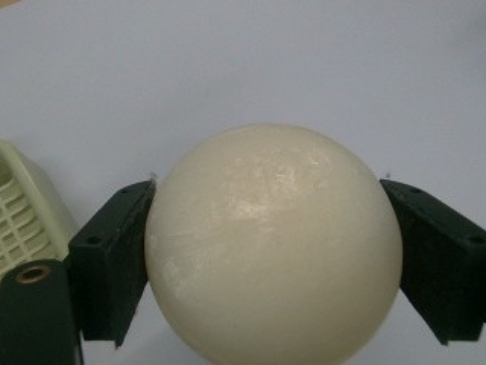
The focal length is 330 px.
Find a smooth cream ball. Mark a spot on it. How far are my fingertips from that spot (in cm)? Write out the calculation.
Where the fingertips would meet: pixel (259, 204), depth ~ 11.4 cm
Smooth cream ball: pixel (274, 253), depth ~ 7.0 cm
Ahead = object depth - fingertip depth = 7.0 - 11.4 = -4.4 cm
Right of the fingertips ~ 0.0 cm
Down from the fingertips ~ 0.7 cm
Total distance = sqrt(ahead**2 + right**2 + down**2) = sqrt((-4.4)**2 + 0.0**2 + 0.7**2) = 4.5 cm
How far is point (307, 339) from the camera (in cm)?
6.7
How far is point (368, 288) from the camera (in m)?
0.07
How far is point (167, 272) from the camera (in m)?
0.07
